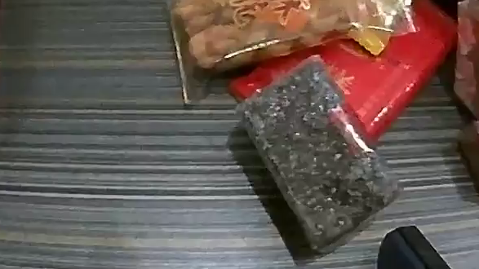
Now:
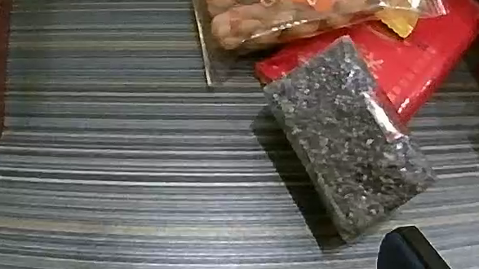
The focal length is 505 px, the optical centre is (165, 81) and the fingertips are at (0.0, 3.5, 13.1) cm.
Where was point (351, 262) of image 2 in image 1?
out of view
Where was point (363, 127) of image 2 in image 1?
[331, 142]
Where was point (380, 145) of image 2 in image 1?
[348, 159]
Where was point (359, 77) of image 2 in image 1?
[328, 95]
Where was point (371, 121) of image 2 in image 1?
[339, 137]
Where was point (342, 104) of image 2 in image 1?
[311, 121]
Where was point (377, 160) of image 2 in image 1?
[345, 173]
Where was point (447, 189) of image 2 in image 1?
[417, 200]
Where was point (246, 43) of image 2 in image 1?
[221, 62]
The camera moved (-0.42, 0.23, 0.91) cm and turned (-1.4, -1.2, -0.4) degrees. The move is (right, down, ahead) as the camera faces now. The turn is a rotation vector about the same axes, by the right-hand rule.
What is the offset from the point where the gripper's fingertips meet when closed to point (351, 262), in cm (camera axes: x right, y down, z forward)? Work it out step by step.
Match in image 1: out of view, so can't triangulate
Depth by eye ~ 16.5 cm
Right of the camera ~ 6.7 cm
Down from the camera ~ 6.5 cm
Offset = (right, down, depth) - fingertips = (6.7, 6.5, 16.5) - (0.0, 3.5, 13.1) = (6.7, 3.0, 3.4) cm
Would the fingertips close on that exact spot? no
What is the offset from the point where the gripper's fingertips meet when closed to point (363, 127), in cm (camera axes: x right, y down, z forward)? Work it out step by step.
Match in image 1: (331, 142)
Lens distortion: too large to triangulate
Depth by eye ~ 15.4 cm
Right of the camera ~ 6.4 cm
Down from the camera ~ 1.5 cm
Offset = (right, down, depth) - fingertips = (6.4, 1.5, 15.4) - (0.0, 3.5, 13.1) = (6.4, -2.0, 2.3) cm
Would the fingertips close on that exact spot? no
